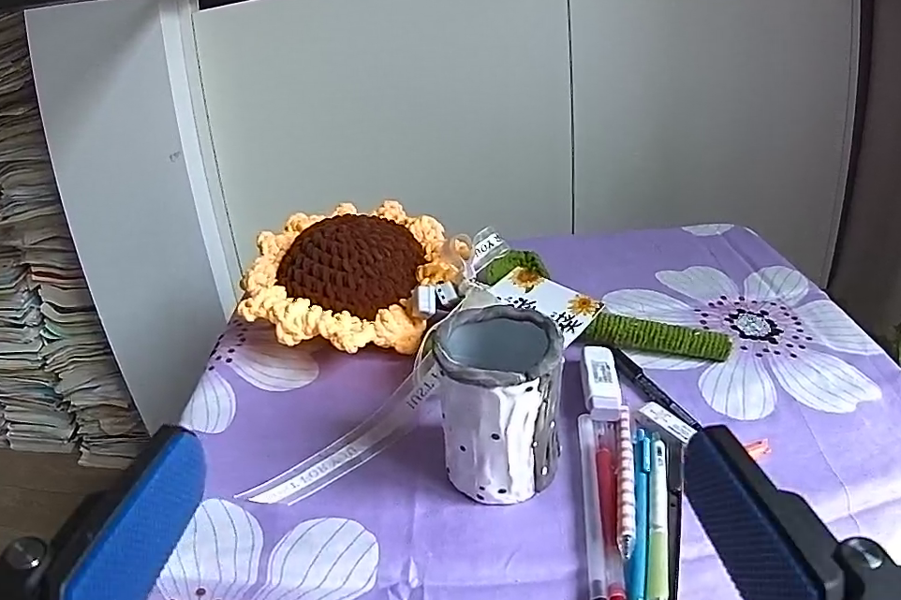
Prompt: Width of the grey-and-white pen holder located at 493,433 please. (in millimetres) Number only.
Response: 62

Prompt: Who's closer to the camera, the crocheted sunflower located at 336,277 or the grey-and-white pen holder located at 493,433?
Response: grey-and-white pen holder

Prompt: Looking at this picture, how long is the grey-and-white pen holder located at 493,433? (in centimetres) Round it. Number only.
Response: 12

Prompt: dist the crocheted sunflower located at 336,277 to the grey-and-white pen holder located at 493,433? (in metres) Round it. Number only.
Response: 0.22

